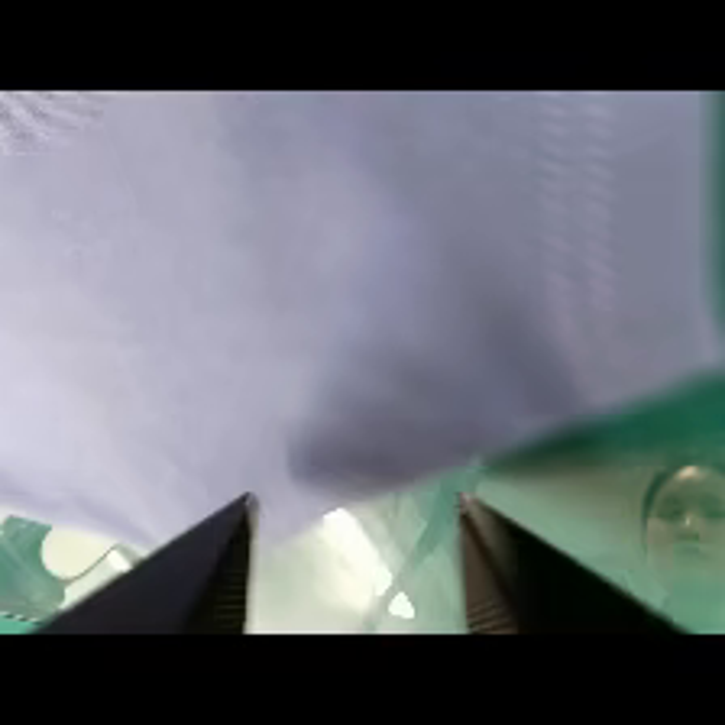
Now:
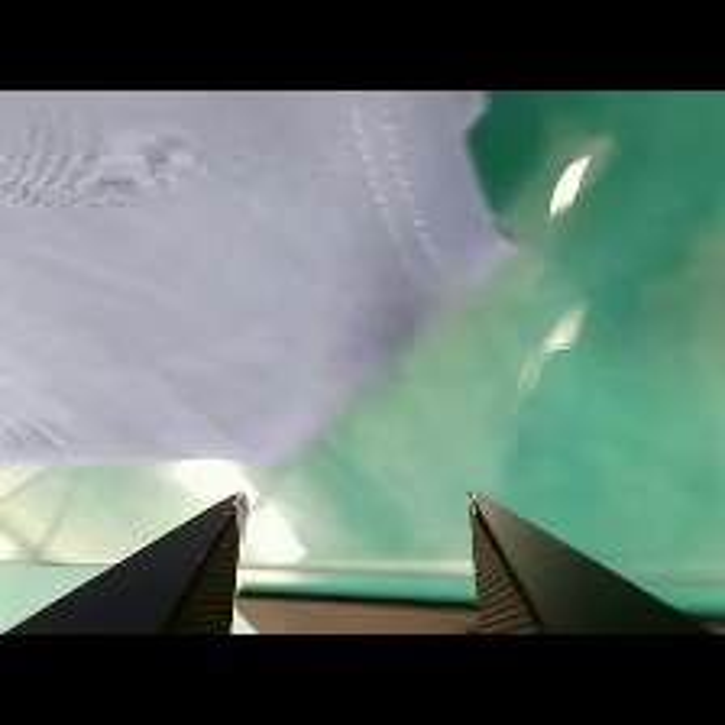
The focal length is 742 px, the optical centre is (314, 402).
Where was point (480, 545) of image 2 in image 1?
on the gripper
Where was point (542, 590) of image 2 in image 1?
on the gripper
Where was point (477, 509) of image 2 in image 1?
on the gripper
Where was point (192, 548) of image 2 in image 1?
on the gripper
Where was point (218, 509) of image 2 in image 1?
on the gripper
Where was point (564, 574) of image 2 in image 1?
on the gripper
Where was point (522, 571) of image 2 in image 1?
on the gripper
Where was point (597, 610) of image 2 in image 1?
on the gripper
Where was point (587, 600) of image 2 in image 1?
on the gripper
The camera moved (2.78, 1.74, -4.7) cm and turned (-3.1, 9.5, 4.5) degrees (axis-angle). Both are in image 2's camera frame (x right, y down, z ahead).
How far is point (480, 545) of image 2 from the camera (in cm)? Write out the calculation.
In image 1: it moves with the camera, so can't triangulate
Estimated depth ≈ 15.1 cm
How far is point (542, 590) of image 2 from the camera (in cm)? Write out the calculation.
In image 1: it moves with the camera, so can't triangulate
Estimated depth ≈ 11.8 cm
